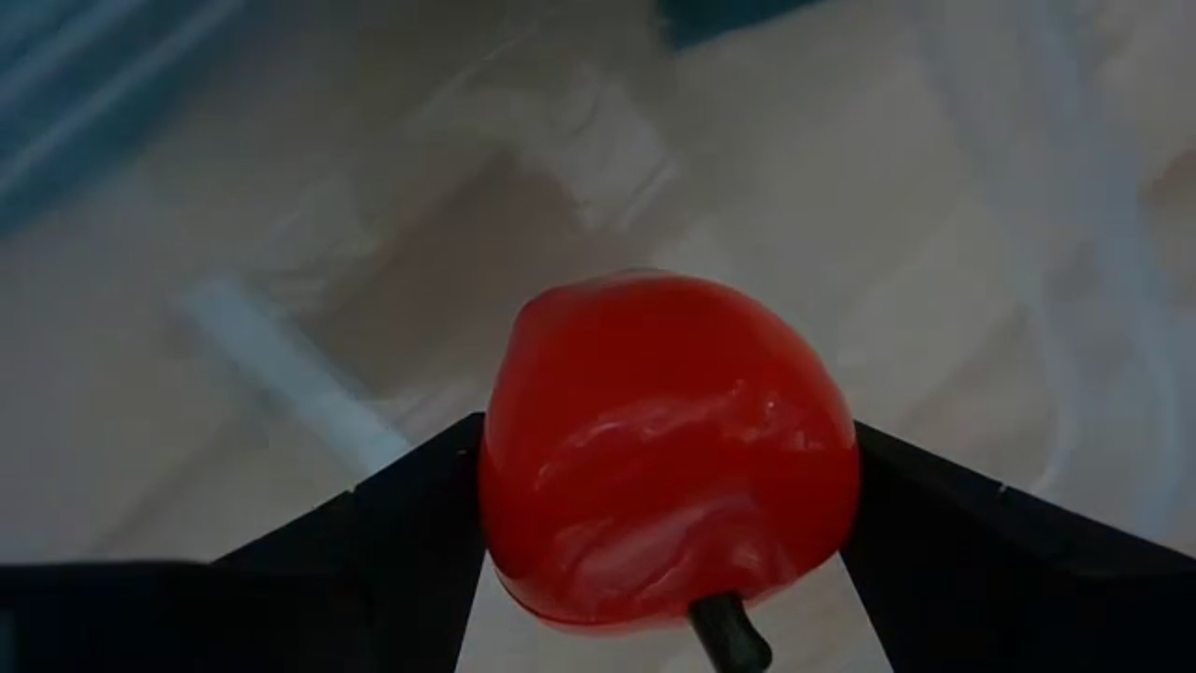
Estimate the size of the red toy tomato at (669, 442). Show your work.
Real size ≈ 5.3 cm
Edges: (480, 467), (850, 419)
Size in pixels = sqrt((850 - 480)^2 + (467 - 419)^2) = 373 px
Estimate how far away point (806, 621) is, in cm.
19.0
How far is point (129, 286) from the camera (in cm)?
11.8
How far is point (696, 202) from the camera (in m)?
0.144
